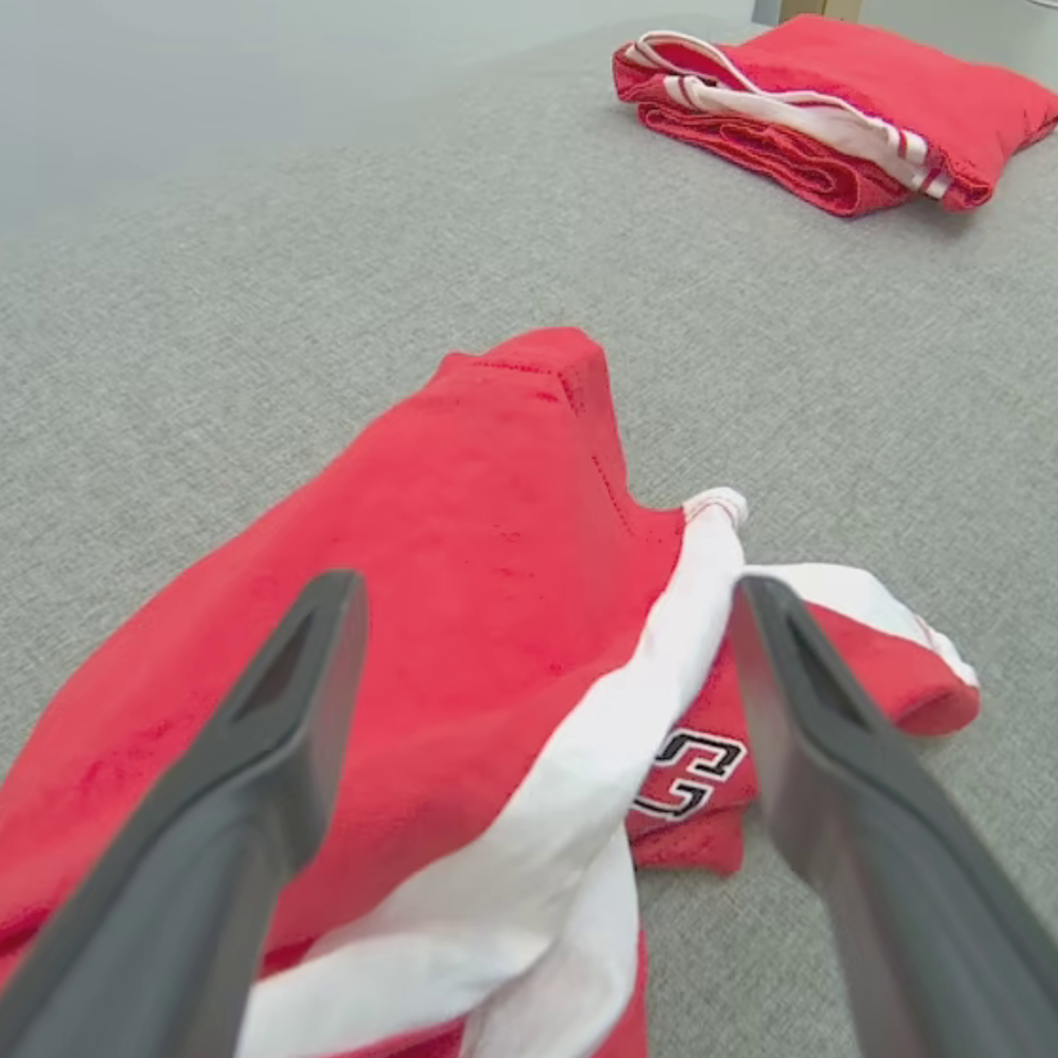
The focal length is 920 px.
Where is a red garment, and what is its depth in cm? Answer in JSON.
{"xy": [875, 123], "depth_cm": 38.1}
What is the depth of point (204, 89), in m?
0.694
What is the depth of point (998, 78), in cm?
47.7
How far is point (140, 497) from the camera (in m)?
0.263
